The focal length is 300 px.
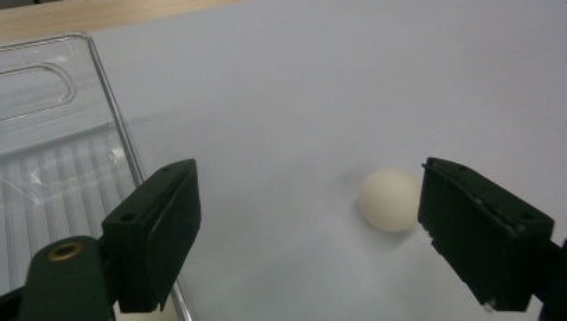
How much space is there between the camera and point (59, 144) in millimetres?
208

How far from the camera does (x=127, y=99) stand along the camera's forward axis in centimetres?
23.8

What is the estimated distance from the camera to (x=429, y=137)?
0.830 ft

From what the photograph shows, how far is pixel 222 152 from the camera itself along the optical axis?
22.1 cm

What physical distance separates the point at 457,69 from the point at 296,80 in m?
0.173

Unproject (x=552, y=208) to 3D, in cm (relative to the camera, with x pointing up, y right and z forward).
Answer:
(-3.6, 20.2, 22.8)

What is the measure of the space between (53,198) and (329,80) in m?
0.230

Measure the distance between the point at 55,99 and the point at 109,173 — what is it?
8.5cm

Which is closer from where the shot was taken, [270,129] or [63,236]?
[63,236]

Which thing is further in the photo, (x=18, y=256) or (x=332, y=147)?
(x=332, y=147)

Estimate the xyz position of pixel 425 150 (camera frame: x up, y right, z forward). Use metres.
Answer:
(0.008, 0.115, 0.245)

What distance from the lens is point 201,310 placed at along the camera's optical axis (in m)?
0.164

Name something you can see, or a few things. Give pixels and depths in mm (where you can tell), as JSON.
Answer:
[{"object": "clear plastic tray", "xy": [48, 130]}, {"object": "white ball", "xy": [389, 198], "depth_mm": 178}]

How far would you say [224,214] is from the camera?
196mm

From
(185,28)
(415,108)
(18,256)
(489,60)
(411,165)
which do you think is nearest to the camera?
(18,256)

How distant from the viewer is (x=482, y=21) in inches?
14.52

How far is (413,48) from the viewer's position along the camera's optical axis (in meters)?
0.321

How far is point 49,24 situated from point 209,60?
187mm
